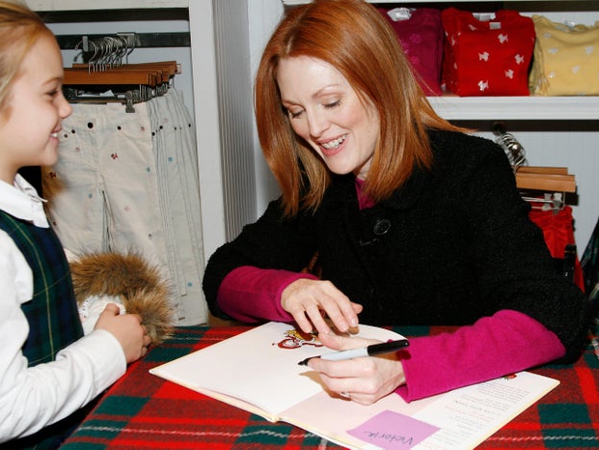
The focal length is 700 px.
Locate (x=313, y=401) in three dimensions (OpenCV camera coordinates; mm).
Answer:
(21, 251, 994)

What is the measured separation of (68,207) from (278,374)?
64.6 inches

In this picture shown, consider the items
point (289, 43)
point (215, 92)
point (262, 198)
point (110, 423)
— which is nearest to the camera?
point (110, 423)

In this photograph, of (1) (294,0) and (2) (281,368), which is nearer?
(2) (281,368)

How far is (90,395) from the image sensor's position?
1.04m

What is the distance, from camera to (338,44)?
1314 millimetres

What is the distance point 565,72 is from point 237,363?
173cm

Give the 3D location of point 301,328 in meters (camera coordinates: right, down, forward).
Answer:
(0.00, 0.18, 1.22)

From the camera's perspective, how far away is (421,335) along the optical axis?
121 cm

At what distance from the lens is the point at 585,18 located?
2759 mm

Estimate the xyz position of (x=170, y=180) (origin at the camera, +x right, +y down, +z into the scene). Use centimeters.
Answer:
(-47, -16, 254)

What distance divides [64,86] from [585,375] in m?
2.14

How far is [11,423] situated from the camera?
0.93m

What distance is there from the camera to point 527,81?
95.3 inches

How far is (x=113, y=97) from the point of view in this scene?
98.9 inches

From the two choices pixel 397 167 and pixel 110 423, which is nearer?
pixel 110 423

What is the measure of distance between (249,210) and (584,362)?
1.76m

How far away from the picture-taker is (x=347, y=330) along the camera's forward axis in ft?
3.97

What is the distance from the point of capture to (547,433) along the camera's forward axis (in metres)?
0.89

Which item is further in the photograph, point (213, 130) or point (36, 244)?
point (213, 130)

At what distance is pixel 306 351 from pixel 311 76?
52 cm

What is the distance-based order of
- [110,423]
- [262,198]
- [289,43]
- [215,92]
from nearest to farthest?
[110,423] < [289,43] < [215,92] < [262,198]

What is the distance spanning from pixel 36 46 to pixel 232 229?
1.44 metres
